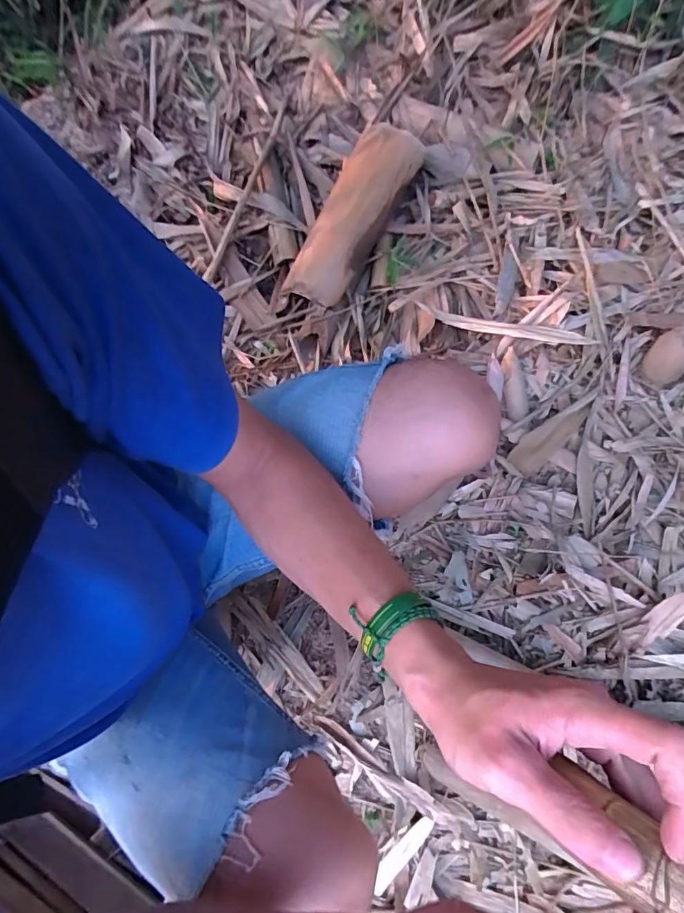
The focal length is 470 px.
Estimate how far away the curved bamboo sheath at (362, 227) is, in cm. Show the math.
Edges: (402, 129), (304, 298)
Physical span ≈ 35.9 cm
Apparent span = √((402 − 304)² + (298 − 129)²) = 195 px
Depth = focal length × physical span ÷ apparent span = 470 × 35.9 ÷ 195 = 86.5 cm
